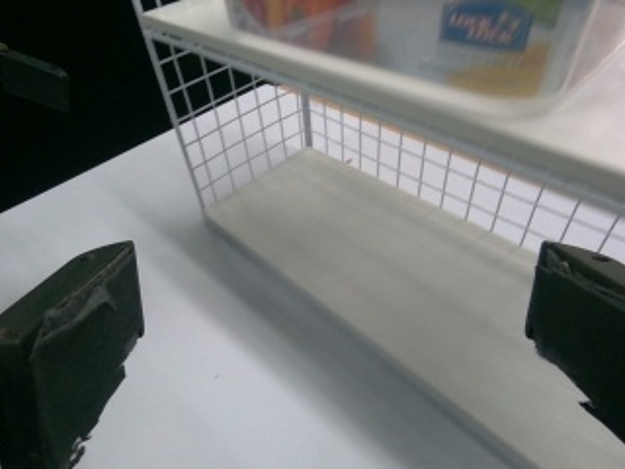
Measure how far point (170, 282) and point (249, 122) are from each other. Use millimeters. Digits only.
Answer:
279
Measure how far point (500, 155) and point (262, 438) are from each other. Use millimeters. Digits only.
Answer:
227
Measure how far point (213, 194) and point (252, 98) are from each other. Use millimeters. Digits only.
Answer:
235
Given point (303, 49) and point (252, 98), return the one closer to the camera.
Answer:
point (303, 49)
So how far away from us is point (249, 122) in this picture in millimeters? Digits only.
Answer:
576
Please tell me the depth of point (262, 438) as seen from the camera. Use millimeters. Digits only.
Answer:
277
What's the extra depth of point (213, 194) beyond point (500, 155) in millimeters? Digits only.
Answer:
293
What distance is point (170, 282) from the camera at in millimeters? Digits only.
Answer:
382
